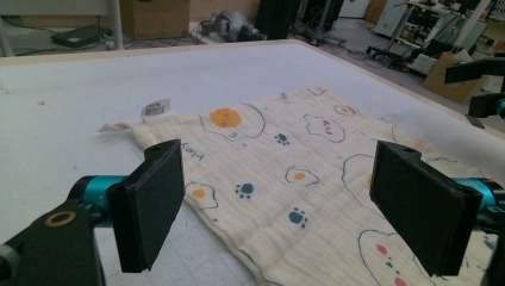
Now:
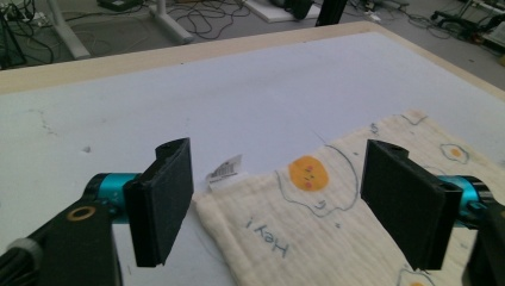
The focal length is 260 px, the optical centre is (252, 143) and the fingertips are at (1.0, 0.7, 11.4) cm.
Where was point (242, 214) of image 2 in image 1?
[168, 134]
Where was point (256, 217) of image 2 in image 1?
[180, 137]
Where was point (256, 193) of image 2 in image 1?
[181, 124]
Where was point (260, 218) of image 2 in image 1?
[183, 139]
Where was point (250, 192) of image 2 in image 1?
[176, 123]
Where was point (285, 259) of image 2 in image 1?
[201, 161]
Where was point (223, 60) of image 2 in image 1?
[163, 55]
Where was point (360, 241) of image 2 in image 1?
[260, 152]
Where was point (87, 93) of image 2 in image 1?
[43, 71]
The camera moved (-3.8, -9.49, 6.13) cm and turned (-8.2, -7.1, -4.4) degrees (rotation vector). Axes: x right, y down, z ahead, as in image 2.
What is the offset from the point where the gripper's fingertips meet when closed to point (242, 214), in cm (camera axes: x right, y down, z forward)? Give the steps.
In image 1: (168, 134)
Lens distortion: small
Corrected for the turn = (168, 134) rotated by (8.2, 7.1, 4.4) degrees = (204, 92)
Shift in y = 92 − 214 = -122 px
Pixels from centre = 92 − 143 = -51 px
Depth = (focal length × move down − pixels from centre × move ahead) / shift = (260 × (-9.49) − (-51) × 6.13) / (-122) = (-2467.4 − (-312.63)) / (-122) = -2154.77 / (-122) = 17.7 cm
Right of the camera = (x − centre x) × depth / focal length = (242 − 252) × 17.7 / 260 = -0.7 cm
Down from the camera = (y − centre y) × depth / focal length = (214 − 143) × 17.7 / 260 = 4.8 cm
From the fingertips = (right, down, depth) − fingertips = (-0.7, 4.8, 17.7) − (1.0, 0.7, 11.4) = (-1.7, 4.1, 6.3) cm
Between the fingers? no
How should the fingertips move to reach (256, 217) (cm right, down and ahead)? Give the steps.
In image 1: (180, 137)
Lens distortion: small
Corrected for the turn = (180, 137) rotated by (8.2, 7.1, 4.4) degrees = (215, 96)
Shift in y = 96 − 217 = -121 px
Pixels from centre = 96 − 143 = -47 px
Depth = (focal length × move down − pixels from centre × move ahead) / shift = (260 × (-9.49) − (-47) × 6.13) / (-121) = (-2467.4 − (-288.11)) / (-121) = -2179.29 / (-121) = 18.0 cm
Right of the camera = (x − centre x) × depth / focal length = (256 − 252) × 18.0 / 260 = 0.3 cm
Down from the camera = (y − centre y) × depth / focal length = (217 − 143) × 18.0 / 260 = 5.1 cm
From the fingertips = (right, down, depth) − fingertips = (0.3, 5.1, 18.0) − (1.0, 0.7, 11.4) = (-0.7, 4.4, 6.6) cm
Between the fingers? no
